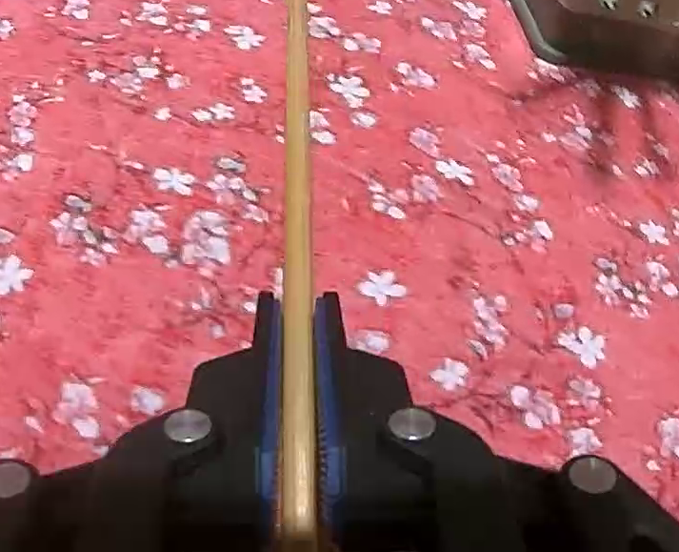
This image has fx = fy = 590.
Input: Find the depth of the spot at column 536, row 187. Answer in millimeters.
Output: 166 millimetres.
Input: Find the depth of the spot at column 533, row 155. Answer in millimeters.
Output: 172 millimetres.
Input: Find the depth of the spot at column 4, row 51. Answer in millimeters.
Output: 157 millimetres.
Input: Find the depth of the spot at column 47, row 100. Answer in millimeters.
Output: 151 millimetres.
Input: Find the depth of the spot at column 179, row 354. Answer in millimeters.
Output: 125 millimetres.
Input: Find the depth of the spot at column 574, row 327. Answer in millimeters.
Output: 146 millimetres.
Input: Compute the depth of the spot at column 143, row 223 in camera coordinates. Answer in millimeters.
Output: 138 millimetres.
